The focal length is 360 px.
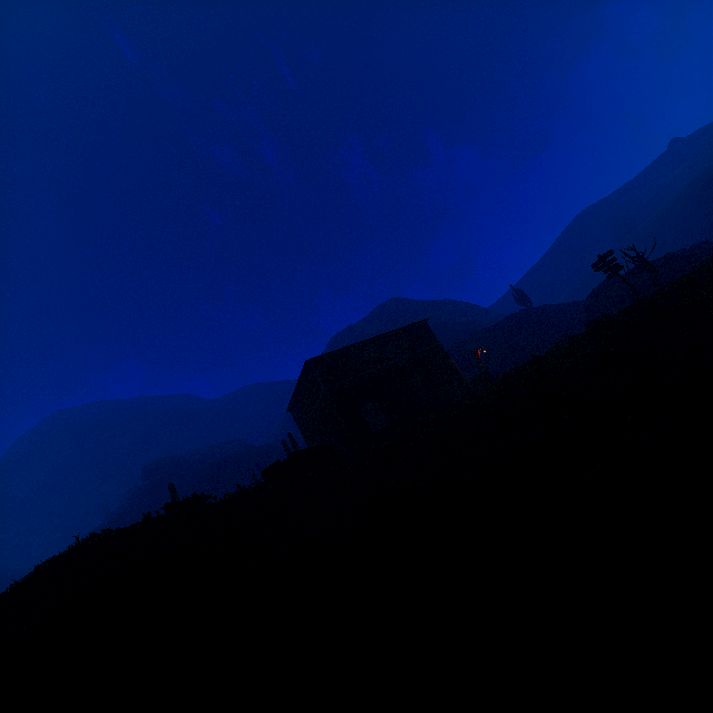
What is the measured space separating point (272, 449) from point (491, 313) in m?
46.2

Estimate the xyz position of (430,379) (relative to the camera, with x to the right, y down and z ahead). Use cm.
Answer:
(509, 157, 2452)

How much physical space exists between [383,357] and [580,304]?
30761 mm

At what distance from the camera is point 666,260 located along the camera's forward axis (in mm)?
29547

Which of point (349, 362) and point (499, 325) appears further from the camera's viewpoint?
point (499, 325)

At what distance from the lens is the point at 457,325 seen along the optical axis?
55.1 metres

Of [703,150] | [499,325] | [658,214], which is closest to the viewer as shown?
[499,325]

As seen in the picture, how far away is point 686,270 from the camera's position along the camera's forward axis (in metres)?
27.8

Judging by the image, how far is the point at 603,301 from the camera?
3256 centimetres

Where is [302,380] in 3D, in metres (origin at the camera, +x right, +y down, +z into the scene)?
(-3.67, 1.63, 24.23)

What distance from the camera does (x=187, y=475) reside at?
1989 inches

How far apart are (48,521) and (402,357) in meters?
83.3

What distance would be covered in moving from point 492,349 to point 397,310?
36666 mm

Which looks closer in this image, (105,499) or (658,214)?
(658,214)

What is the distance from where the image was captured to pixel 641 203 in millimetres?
78062

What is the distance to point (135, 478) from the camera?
74.3 meters

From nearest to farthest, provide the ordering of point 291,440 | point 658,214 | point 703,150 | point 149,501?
1. point 291,440
2. point 149,501
3. point 658,214
4. point 703,150

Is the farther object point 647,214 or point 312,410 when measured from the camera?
point 647,214

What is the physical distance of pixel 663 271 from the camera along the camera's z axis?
28641mm

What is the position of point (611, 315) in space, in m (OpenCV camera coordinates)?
(11.17, -1.78, 15.65)

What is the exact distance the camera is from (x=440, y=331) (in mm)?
55500

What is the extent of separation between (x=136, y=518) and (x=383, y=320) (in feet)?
169

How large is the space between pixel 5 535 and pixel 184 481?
5199 cm
